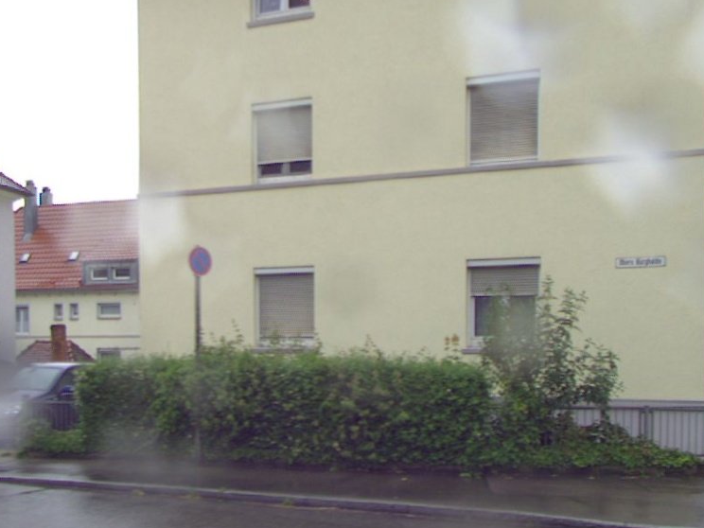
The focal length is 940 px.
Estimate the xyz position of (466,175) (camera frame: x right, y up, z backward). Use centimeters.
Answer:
(178, 133, -1556)

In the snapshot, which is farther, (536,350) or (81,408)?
(81,408)

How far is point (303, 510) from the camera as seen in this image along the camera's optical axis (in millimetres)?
9754

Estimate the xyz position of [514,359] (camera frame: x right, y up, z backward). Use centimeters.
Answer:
(210, -121, -1254)

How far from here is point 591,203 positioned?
1493 cm

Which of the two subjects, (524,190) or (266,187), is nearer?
(524,190)

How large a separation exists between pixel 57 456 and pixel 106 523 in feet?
18.4

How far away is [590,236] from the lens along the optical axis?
14908mm

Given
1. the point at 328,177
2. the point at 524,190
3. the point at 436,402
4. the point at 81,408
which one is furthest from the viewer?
the point at 328,177

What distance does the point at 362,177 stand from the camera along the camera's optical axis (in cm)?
1611

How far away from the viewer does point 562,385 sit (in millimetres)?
12188

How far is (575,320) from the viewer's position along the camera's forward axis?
12218mm

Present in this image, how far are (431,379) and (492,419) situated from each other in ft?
3.02

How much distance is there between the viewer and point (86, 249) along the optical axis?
4725 centimetres

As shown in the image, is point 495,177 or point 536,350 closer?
point 536,350

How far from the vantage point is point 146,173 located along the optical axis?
17.5m

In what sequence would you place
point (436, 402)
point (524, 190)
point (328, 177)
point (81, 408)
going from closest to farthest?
point (436, 402), point (81, 408), point (524, 190), point (328, 177)

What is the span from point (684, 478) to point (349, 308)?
6.11 metres

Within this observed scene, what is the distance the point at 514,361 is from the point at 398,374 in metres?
1.57

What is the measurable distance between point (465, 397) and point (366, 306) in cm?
423

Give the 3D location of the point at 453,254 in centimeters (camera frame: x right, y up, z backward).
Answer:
(160, 13, -1555)

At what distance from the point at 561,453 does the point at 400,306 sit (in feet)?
14.6

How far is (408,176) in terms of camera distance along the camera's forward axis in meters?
15.9
